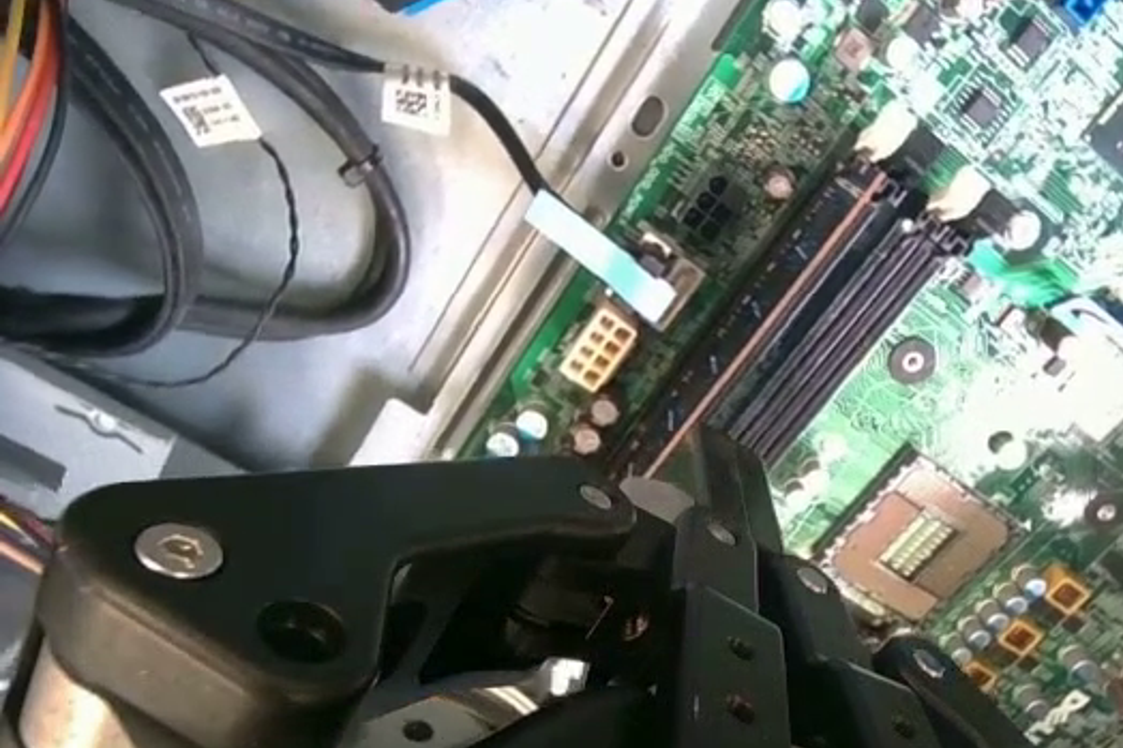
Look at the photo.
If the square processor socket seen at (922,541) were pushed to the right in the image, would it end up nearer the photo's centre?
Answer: No
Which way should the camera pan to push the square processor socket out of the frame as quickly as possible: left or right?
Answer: Left
